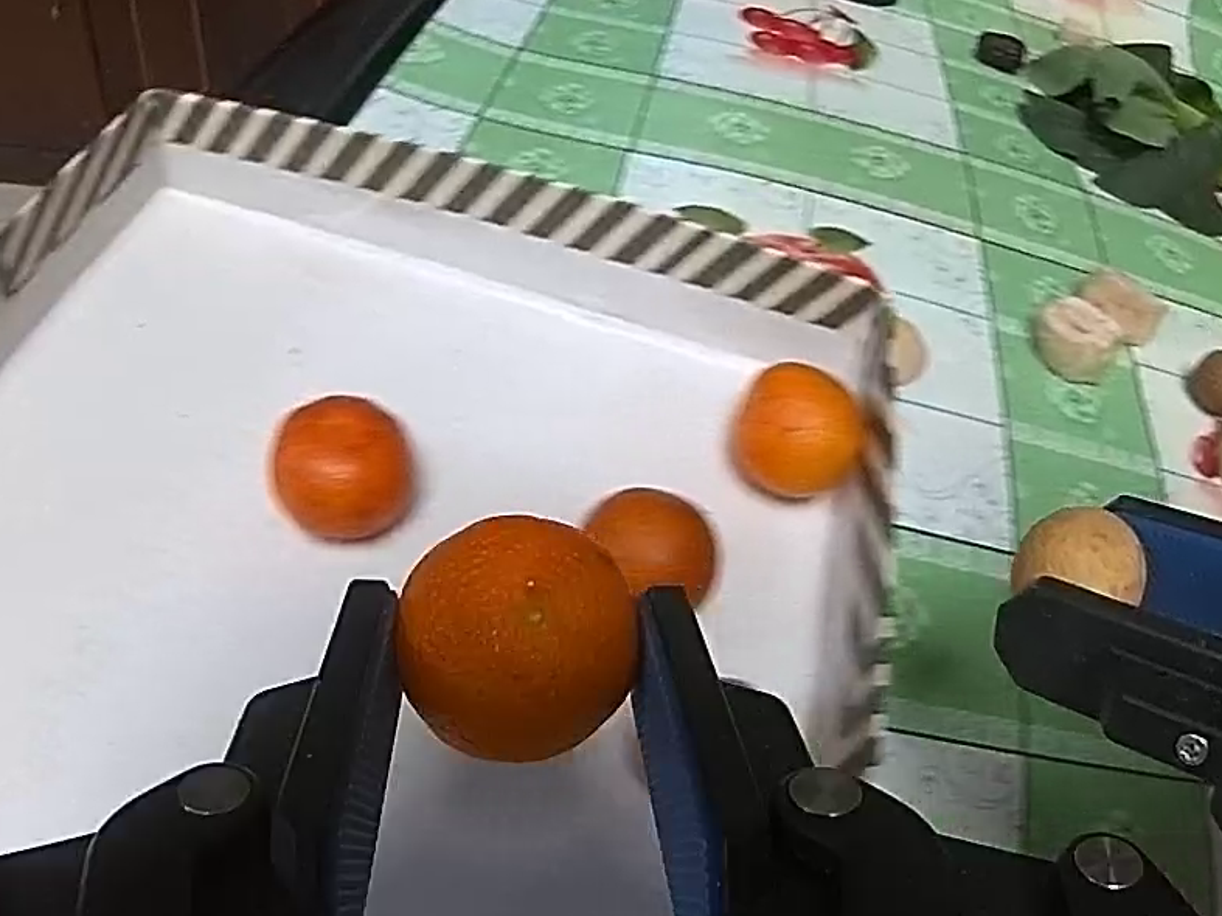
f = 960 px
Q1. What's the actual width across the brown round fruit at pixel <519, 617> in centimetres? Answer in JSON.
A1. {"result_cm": 2.8}

